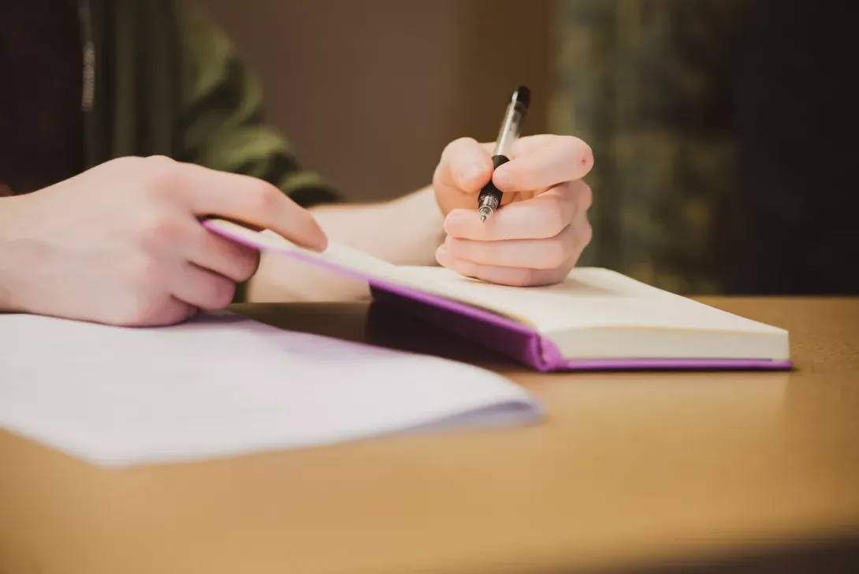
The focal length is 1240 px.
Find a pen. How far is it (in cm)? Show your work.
Pixel: (503, 150)
Endpoints: (481, 220), (524, 86)
Span in pixels = √((524 - 481)² + (220 - 86)²) = 141 px
True span ≈ 8.1 cm
Depth = focal length · true span / span in pixels = 1240 · 8.1 / 141 = 71.2 cm
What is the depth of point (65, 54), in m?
1.038
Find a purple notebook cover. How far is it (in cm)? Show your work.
Pixel: (499, 324)
Endpoints: (207, 225), (786, 367)
Span in pixels = √((786 - 207)² + (367 - 225)²) = 596 px
True span ≈ 26.7 cm
Depth = focal length · true span / span in pixels = 1240 · 26.7 / 596 = 55.6 cm
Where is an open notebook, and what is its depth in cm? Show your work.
Pixel: (555, 314)
Endpoints: (203, 223), (788, 356)
Span in pixels = √((788 - 203)² + (356 - 223)²) = 600 px
True span ≈ 26.8 cm
Depth = focal length · true span / span in pixels = 1240 · 26.8 / 600 = 55.4 cm
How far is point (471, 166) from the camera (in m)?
0.662
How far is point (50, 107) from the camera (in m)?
1.024
